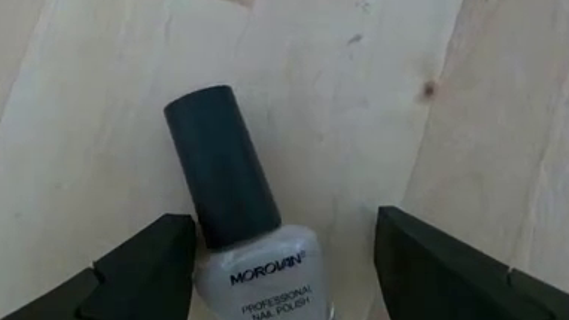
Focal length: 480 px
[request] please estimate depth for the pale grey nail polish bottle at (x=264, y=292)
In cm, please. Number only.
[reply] 8.5
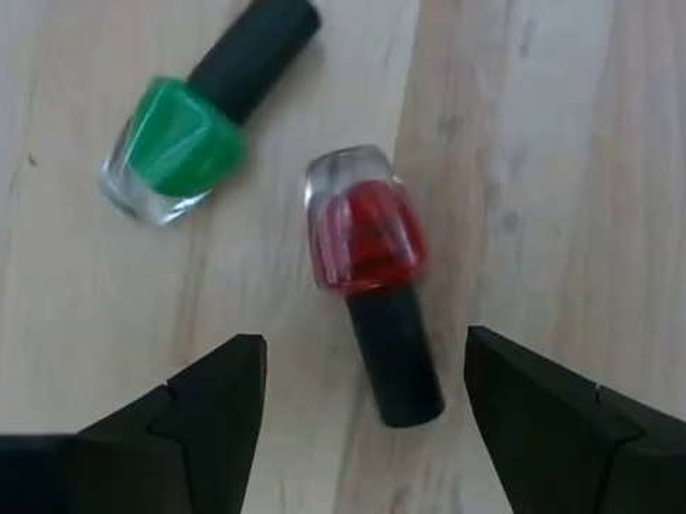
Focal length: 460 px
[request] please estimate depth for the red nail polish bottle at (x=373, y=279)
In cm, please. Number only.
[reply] 9.9
